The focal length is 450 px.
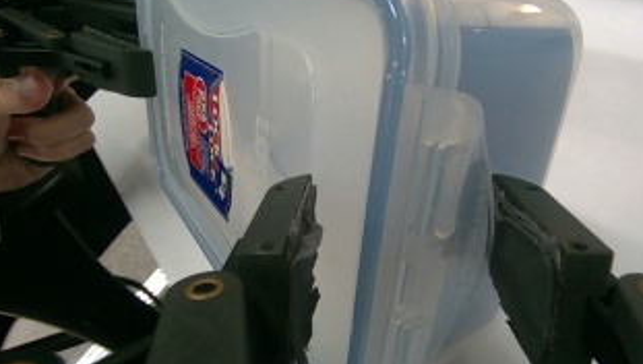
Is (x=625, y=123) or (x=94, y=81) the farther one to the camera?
(x=94, y=81)

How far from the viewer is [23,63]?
225mm

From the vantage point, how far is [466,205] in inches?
3.70

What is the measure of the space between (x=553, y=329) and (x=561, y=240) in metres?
0.015

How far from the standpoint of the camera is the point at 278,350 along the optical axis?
0.241 ft

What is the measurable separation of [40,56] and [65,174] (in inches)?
8.09

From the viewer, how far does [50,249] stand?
1.439ft

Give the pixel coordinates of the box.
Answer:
[422,176]

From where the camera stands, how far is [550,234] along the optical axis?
7.4cm

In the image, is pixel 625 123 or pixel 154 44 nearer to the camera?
pixel 625 123

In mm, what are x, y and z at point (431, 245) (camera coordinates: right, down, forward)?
(23, 13, 93)

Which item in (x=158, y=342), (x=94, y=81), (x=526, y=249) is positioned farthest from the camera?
(x=94, y=81)

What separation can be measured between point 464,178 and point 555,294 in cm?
2.9

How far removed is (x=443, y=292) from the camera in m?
0.105

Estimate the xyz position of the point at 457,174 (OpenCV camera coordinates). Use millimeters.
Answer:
(28, -1, 89)

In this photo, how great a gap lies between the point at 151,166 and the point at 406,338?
29.3cm

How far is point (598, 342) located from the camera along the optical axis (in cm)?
6.8

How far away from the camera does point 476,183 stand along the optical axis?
9.4 cm
